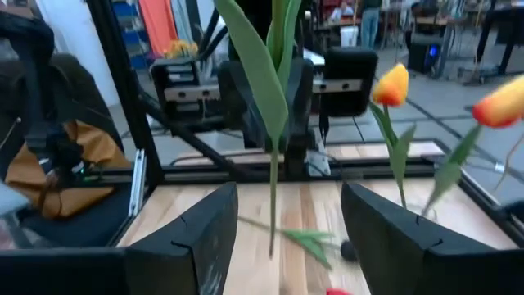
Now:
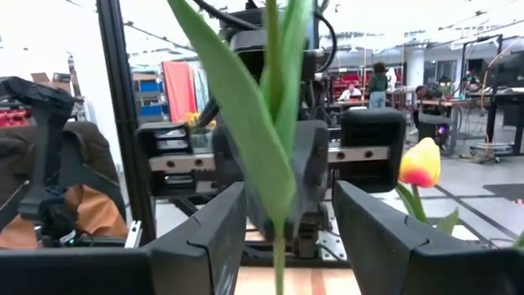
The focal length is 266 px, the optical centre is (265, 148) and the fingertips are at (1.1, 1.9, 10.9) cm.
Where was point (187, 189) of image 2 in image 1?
[194, 116]
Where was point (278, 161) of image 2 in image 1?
[276, 96]
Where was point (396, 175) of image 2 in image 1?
[368, 101]
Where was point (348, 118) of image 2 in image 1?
[330, 56]
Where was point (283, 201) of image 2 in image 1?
[279, 126]
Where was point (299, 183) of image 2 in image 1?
[290, 111]
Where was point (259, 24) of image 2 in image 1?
out of view
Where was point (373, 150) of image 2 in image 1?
[350, 83]
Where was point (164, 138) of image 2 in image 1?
[174, 72]
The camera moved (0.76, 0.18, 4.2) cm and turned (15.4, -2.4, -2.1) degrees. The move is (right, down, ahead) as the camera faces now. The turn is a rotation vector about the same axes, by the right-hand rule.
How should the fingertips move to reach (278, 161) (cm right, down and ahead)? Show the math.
Same point in image 1: (276, 96)
Lens distortion: small, but the shift is too small to rely on once the turn is undone
Estimated depth ~ 9.3 cm
Right of the camera = (x - centre x) * depth / focal length = (278 - 265) * 9.3 / 266 = 0.5 cm
Down from the camera = (y - centre y) * depth / focal length = (161 - 148) * 9.3 / 266 = 0.5 cm
Offset = (right, down, depth) - fingertips = (0.5, 0.5, 9.3) - (1.1, 1.9, 10.9) = (-0.6, -1.4, -1.6) cm
Between the fingers? no
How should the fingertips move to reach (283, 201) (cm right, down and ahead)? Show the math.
Same point in image 1: (279, 126)
Lens distortion: small
With the camera's turn undone = (279, 126) rotated by (-15.4, 2.4, 2.1) degrees = (290, 199)
Disparity in x = 290 - 283 = 7 px, too small to triangulate
Estimated depth ~ 10.5 cm
Right of the camera = (x - centre x) * depth / focal length = (283 - 265) * 10.5 / 266 = 0.7 cm
Down from the camera = (y - centre y) * depth / focal length = (201 - 148) * 10.5 / 266 = 2.1 cm
Offset = (right, down, depth) - fingertips = (0.7, 2.1, 10.5) - (1.1, 1.9, 10.9) = (-0.4, 0.2, -0.4) cm
Between the fingers? yes
